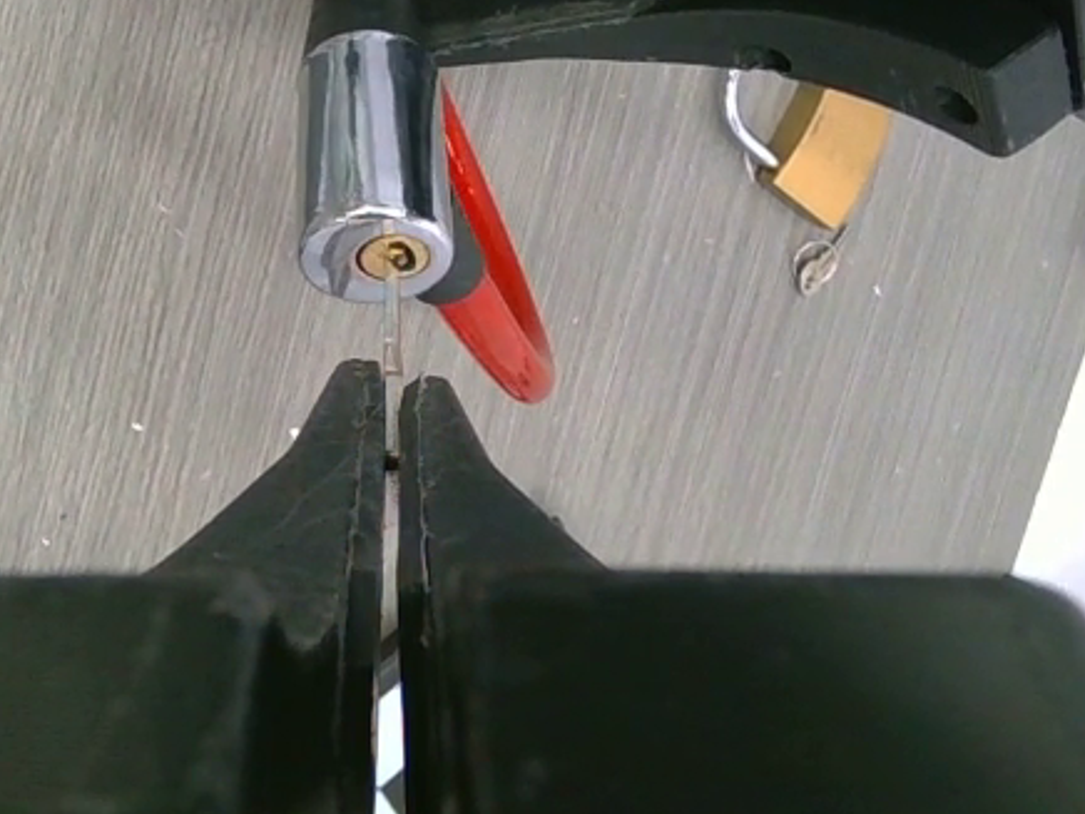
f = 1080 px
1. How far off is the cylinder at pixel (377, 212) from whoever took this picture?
16.0 centimetres
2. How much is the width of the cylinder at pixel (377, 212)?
2.2 centimetres
